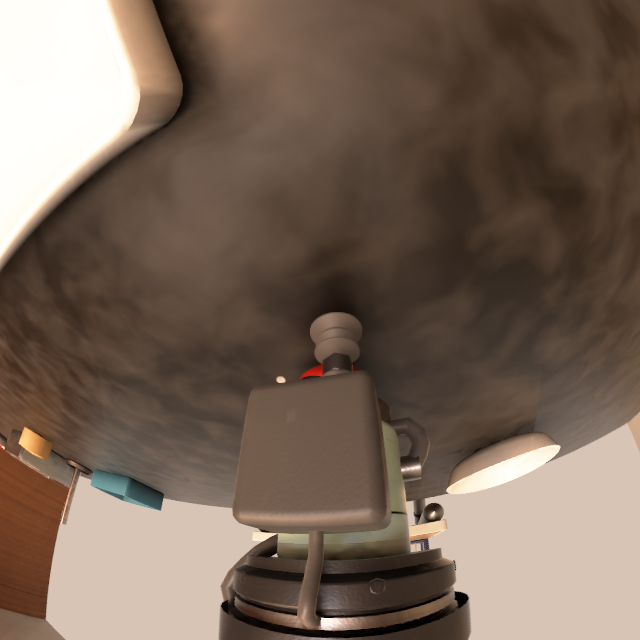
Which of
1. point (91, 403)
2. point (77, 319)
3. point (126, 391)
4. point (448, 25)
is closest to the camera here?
point (448, 25)

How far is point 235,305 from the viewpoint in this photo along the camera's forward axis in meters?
0.14

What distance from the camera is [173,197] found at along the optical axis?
0.329 ft

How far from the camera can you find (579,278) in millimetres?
123

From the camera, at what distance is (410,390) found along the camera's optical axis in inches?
7.64

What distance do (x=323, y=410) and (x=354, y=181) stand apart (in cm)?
8.3

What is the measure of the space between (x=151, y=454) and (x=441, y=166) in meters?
0.45

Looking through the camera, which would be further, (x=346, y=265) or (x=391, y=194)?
(x=346, y=265)

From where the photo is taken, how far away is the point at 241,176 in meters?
0.10

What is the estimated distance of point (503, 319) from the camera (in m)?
0.15

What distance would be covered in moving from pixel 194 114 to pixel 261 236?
0.191 ft

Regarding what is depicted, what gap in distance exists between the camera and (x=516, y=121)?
0.07 m

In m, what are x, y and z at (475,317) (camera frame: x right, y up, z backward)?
(0.088, 0.001, -0.146)

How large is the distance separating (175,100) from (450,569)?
6.19 inches

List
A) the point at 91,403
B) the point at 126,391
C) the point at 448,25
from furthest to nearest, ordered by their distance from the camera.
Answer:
the point at 91,403 > the point at 126,391 > the point at 448,25

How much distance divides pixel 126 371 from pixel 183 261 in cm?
12.7

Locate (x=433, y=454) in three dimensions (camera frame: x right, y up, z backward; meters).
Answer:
(0.135, -0.160, -0.295)

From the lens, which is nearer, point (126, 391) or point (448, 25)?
point (448, 25)

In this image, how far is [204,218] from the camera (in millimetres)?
108

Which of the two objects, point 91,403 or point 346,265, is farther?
point 91,403

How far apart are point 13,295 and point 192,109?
0.693ft

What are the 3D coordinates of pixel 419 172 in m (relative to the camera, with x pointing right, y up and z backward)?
(0.038, 0.057, -0.095)

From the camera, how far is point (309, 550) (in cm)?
4.6
